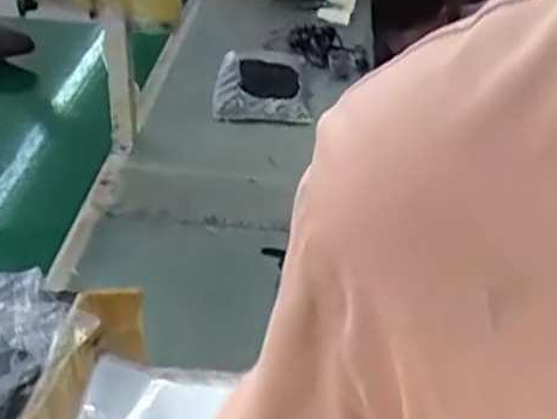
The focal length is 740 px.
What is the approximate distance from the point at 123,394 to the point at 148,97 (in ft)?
2.480

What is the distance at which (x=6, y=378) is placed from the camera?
0.695 m

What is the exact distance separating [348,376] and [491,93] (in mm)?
117

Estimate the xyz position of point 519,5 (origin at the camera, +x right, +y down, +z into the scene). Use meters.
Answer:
(0.072, -0.061, 0.221)

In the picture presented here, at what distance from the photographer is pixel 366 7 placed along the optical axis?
1992mm

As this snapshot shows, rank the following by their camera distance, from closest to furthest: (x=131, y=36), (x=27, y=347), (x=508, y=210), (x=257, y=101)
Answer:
(x=508, y=210)
(x=27, y=347)
(x=131, y=36)
(x=257, y=101)

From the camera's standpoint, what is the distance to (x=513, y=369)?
0.210m

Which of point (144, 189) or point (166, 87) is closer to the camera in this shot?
point (144, 189)

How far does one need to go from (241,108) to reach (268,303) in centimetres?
46.7

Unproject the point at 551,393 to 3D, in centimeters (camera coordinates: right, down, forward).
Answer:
(7.6, 5.1, 20.6)

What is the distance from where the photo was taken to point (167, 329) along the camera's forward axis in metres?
1.188

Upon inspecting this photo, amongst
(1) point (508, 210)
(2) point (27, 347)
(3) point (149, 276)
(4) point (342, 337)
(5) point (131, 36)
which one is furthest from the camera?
(5) point (131, 36)

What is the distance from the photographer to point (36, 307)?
0.814 metres

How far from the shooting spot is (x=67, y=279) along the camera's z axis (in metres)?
1.128

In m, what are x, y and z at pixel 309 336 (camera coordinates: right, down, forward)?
(0.012, 0.048, 0.279)

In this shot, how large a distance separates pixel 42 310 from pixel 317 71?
1.024 m

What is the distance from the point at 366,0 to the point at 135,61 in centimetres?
83.1

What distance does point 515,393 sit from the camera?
0.212m

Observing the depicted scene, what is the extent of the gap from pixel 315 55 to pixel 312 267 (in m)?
1.517

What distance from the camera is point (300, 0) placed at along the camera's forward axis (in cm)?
203.9

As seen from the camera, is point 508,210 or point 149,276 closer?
point 508,210

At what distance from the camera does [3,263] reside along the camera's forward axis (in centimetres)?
171.7

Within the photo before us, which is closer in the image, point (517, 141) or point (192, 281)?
point (517, 141)
